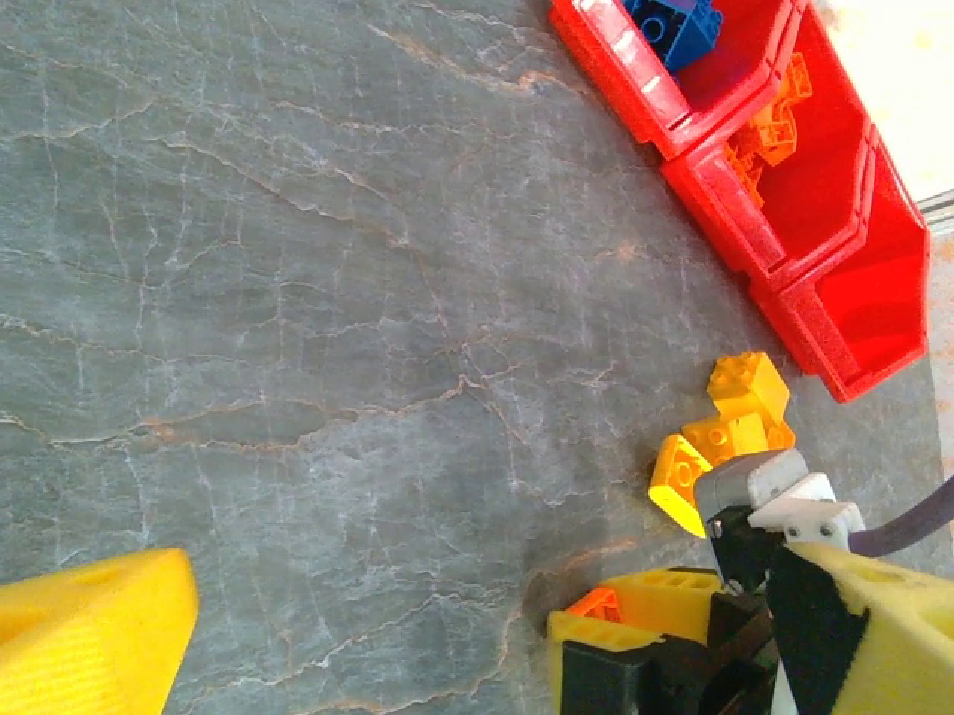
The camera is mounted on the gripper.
Operator: Relative to where the hand is now, is the blue lego near (x=680, y=29) left or right? Return JSON.
Robot: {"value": "right"}
Operator: State the up/down offset of the blue lego near (x=680, y=29) from the gripper's pointing line in the gripper's own frame. Use cm. Return JSON. Count up as positive.
Robot: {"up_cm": 9.7}
Operator: What's the distance from my viewpoint to the blue lego near (x=680, y=29)? Use cm. Return JSON.
Robot: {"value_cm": 33.5}
